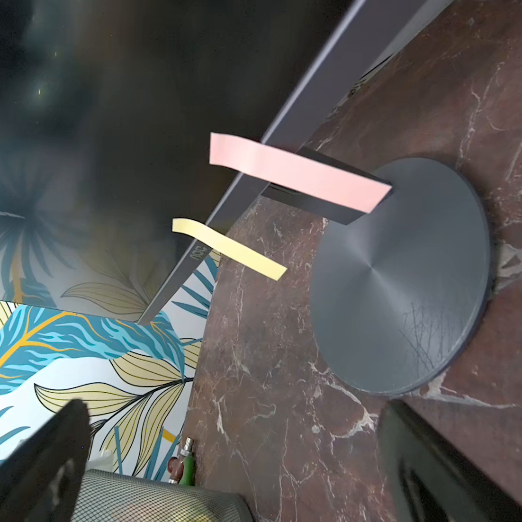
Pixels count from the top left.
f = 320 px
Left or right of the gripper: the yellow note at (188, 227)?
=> Left.
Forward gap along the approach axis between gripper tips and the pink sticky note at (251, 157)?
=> 7.7 centimetres.
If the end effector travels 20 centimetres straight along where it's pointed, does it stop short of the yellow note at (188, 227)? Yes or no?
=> No.
